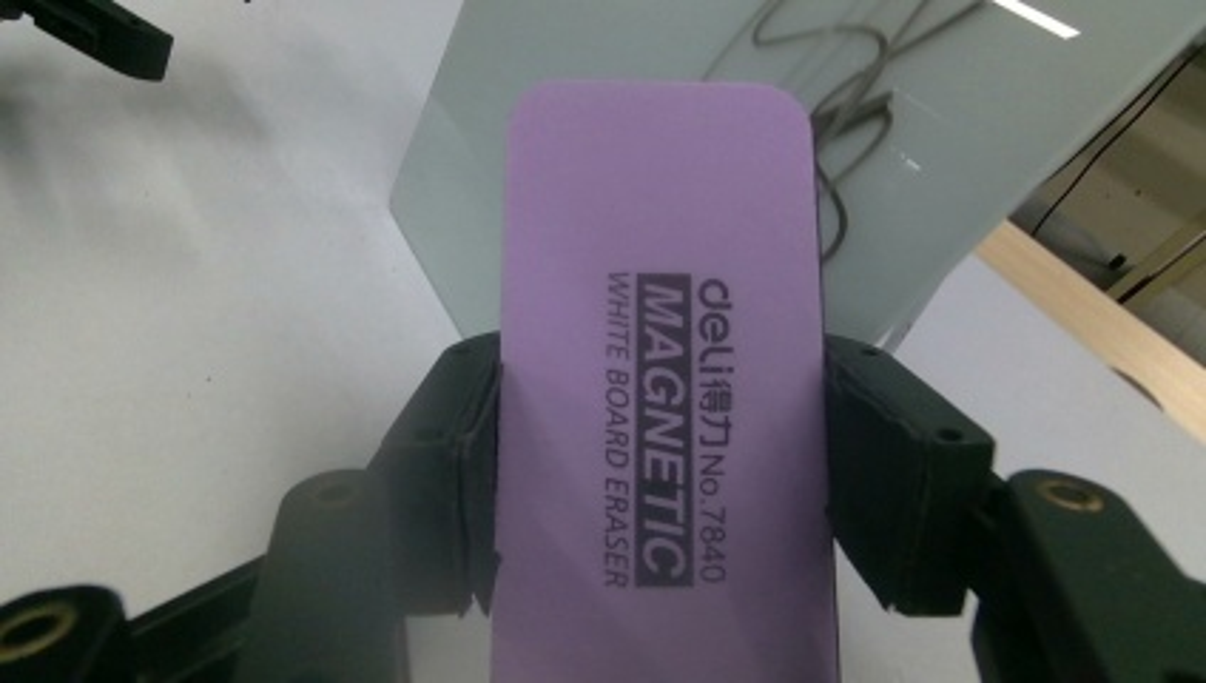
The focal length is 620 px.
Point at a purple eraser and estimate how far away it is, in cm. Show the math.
Pixel: (664, 587)
Opposite edges: (504, 382), (820, 382)
Apparent size = 820 - 504 = 316 px
Actual size ≈ 4.2 cm
Depth = focal length · actual size / apparent size = 620 · 4.2 / 316 = 8.2 cm
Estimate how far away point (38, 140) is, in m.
0.29
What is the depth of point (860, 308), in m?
0.14
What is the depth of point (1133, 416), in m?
0.31
